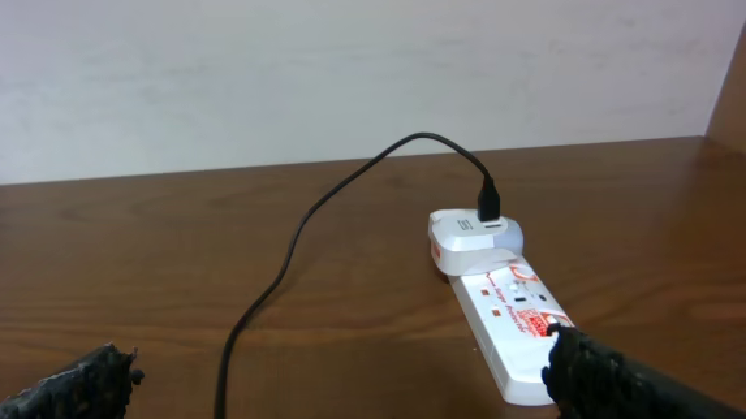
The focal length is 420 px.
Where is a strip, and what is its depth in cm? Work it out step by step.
Pixel: (505, 316)
Opposite edges: (467, 320), (542, 282)
Size in the image = √((542 − 467)² + (320 − 282)²) = 84 px
Physical size ≈ 6.5 cm
Depth = focal length × physical size ÷ size in the image = 420 × 6.5 ÷ 84 = 32.5 cm
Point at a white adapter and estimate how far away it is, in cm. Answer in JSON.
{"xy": [473, 233], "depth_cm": 33.0}
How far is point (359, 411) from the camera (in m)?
0.270
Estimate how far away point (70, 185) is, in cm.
61.6
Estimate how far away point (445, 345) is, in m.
0.311
